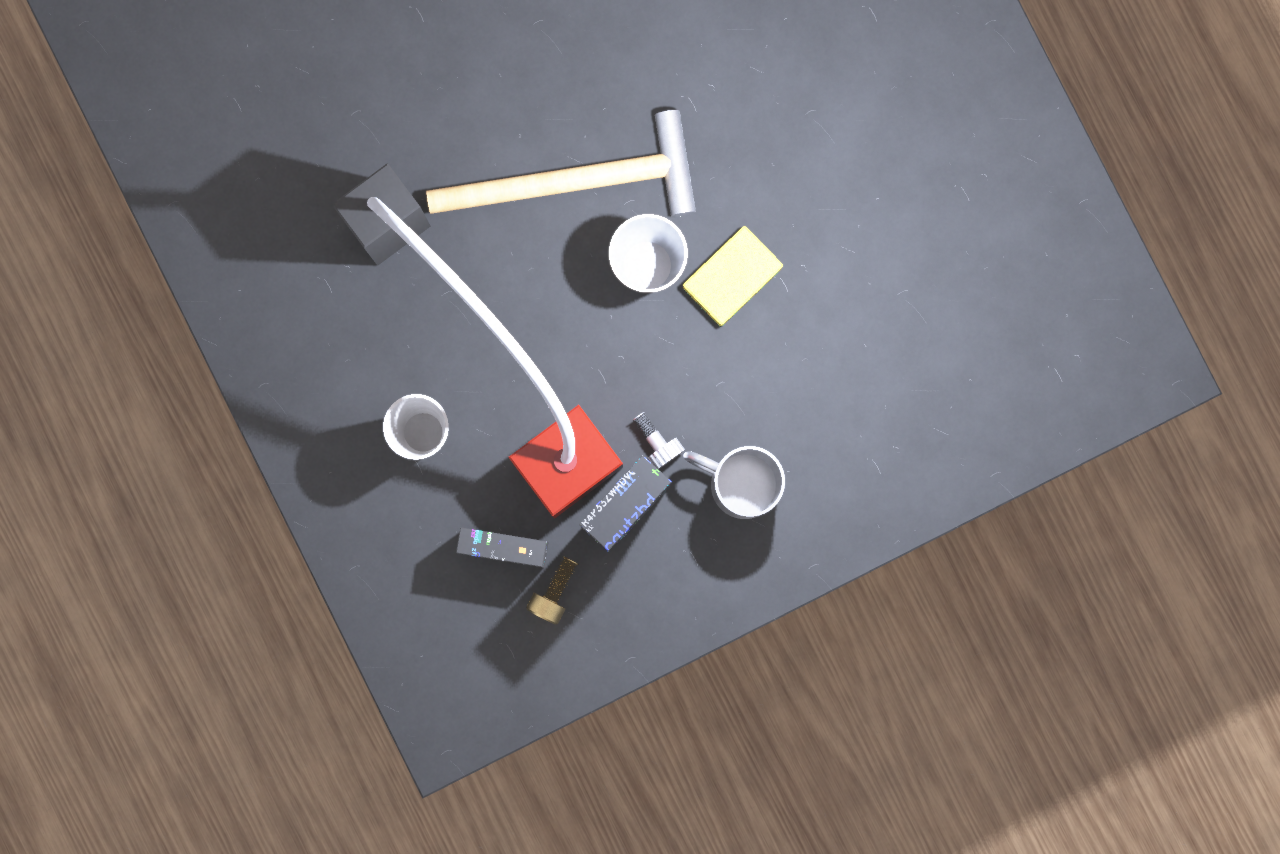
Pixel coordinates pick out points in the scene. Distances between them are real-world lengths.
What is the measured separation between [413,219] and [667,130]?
296mm

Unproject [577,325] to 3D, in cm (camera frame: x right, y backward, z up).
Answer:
(-6.7, -283.8, 10.8)

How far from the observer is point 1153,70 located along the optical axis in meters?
3.62

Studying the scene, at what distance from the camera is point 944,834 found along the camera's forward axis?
355.9 cm

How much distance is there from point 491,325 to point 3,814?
136.2cm

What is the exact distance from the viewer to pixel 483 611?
2819mm

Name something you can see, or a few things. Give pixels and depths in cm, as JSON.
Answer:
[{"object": "bolt", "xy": [549, 601], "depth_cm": 278.3}, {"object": "box", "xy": [502, 547], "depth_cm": 275.3}]

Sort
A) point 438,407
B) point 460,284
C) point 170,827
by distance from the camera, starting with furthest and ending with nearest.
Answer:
point 170,827 > point 438,407 > point 460,284

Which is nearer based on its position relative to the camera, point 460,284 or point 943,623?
point 460,284

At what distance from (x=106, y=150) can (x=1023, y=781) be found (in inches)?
59.53

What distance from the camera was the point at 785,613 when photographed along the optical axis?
2822 mm

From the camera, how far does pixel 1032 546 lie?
11.753ft

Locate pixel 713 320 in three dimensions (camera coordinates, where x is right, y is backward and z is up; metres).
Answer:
(0.078, -2.838, 0.114)

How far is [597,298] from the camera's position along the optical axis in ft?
9.32

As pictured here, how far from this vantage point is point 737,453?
2.78 meters

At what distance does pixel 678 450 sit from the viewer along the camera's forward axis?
2798 millimetres

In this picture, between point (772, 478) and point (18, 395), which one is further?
point (18, 395)

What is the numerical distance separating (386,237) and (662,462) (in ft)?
1.22
